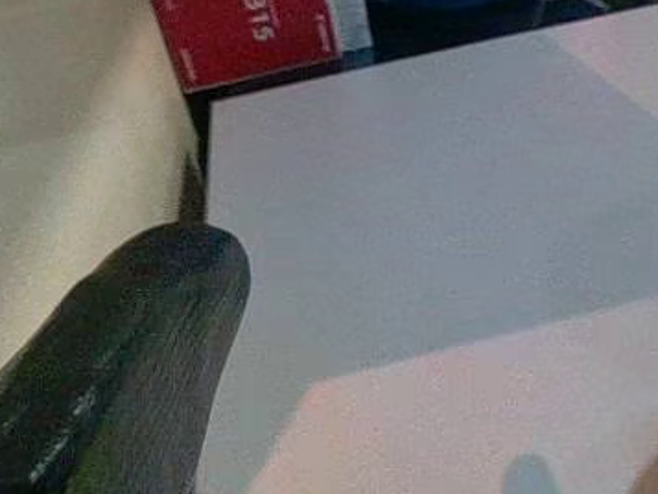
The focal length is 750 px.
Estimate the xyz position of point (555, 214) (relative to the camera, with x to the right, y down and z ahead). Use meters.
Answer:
(0.123, -0.017, 0.397)

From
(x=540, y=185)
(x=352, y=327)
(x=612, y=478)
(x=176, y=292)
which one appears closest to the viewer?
(x=176, y=292)

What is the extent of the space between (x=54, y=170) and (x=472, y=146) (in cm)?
26.1

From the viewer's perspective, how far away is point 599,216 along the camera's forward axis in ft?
1.26

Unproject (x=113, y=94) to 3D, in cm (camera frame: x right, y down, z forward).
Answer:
(-12.9, -9.2, 46.9)

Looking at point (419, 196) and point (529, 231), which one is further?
point (419, 196)

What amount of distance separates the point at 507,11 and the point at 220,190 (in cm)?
40.7

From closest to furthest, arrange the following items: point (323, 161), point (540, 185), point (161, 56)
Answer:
point (540, 185), point (323, 161), point (161, 56)

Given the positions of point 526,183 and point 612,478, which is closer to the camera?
point 612,478

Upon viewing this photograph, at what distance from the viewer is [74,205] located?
1.157ft

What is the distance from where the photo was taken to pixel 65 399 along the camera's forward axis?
67 millimetres

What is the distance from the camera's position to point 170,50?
2.244 feet

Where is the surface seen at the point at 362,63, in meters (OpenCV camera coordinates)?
(0.031, -0.172, 0.699)

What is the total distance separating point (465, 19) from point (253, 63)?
0.741 ft

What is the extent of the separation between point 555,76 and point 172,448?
1.747 ft

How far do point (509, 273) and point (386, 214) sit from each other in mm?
97

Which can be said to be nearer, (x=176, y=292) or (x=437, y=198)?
(x=176, y=292)

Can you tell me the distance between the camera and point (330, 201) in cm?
46.6

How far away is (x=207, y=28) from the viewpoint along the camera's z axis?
680 mm

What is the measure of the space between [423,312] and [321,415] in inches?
2.87

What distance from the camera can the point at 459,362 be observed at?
1.053 ft

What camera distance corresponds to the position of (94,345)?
0.07 meters

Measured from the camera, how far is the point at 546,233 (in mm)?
384
